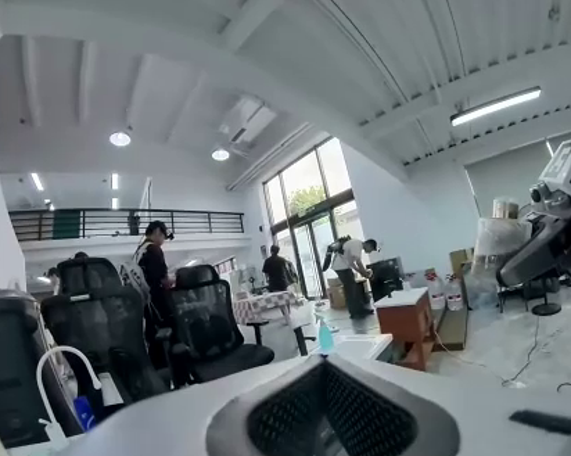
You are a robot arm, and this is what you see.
Prompt: What's the depth of point <239, 144> in this frame?
Response: 6.78 m

Prompt: Need depth of point <459, 228> from the camera.
Response: 3.19 m

Prompt: Need depth of point <434, 118> from the camera.
Response: 2.44 m

Prompt: Compared with point <229, 103>, is point <399, 349> farther from the camera?
Response: no

Prompt: Between point <229, 103> and point <239, 144>, how far is it?
Response: 1.52 m

Prompt: What's the z-distance of point <319, 301> from the camera?
Response: 5.07 m

Prompt: what is distance between point <319, 301> and point <434, 118>
Response: 4.59 m

Prompt: What's the spatial distance between point <459, 228> and point <399, 349>?
Response: 2.82 m

